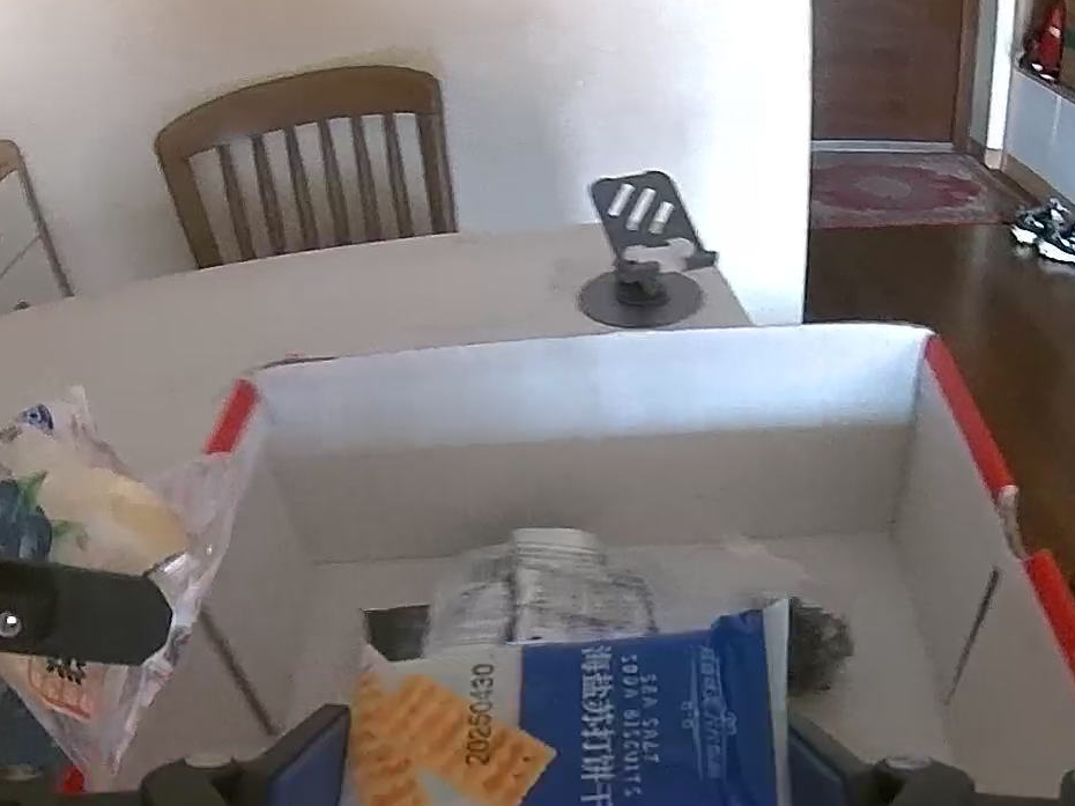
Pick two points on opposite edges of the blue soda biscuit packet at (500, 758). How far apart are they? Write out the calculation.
Physical size ≈ 6.6 cm
Opposite edges: (345, 773), (785, 731)
Size in pixels = √((785 - 345)² + (773 - 731)²) = 442 px
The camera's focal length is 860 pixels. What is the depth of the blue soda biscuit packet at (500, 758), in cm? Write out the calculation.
Distance = focal length · physical size / size in pixels = 860 · 6.6 / 442 = 12.8 cm
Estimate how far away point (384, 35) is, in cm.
111.0
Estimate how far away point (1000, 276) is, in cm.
208.3
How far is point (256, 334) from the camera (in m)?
0.581
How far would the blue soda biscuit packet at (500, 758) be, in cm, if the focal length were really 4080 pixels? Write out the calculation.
Distance = focal length · physical size / size in pixels = 4080 · 6.6 / 442 = 60.9 cm
